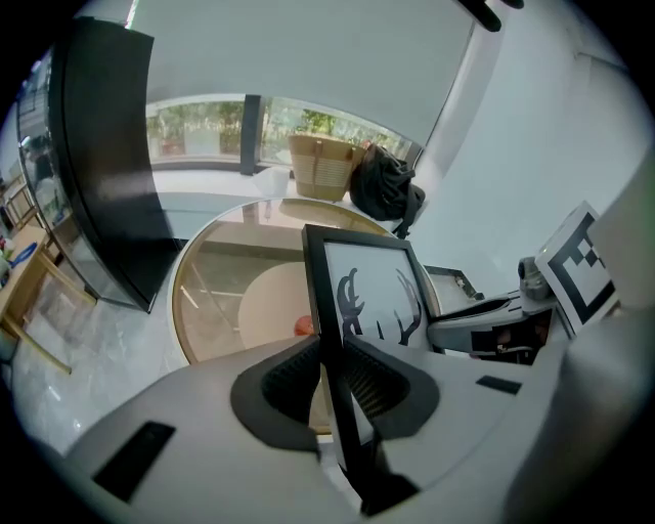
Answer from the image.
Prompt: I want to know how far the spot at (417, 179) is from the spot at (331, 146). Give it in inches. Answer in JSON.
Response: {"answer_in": 21.0}

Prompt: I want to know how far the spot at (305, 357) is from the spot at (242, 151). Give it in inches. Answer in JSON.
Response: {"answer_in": 35.0}

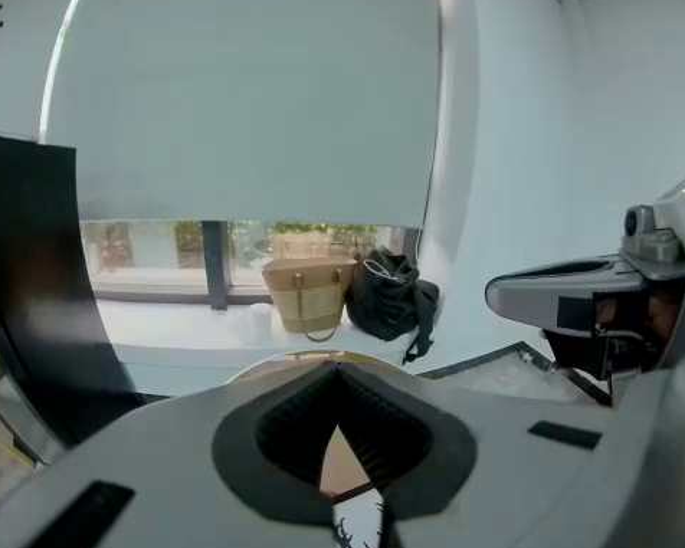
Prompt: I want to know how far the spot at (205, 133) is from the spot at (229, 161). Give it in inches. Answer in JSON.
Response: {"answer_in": 5.2}

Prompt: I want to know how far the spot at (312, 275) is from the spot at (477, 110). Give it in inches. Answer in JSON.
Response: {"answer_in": 33.9}

